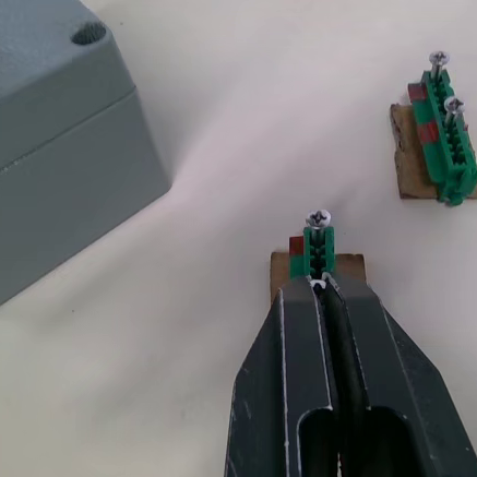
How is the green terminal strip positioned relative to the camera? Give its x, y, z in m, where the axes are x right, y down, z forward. (0.051, -0.031, 0.129)
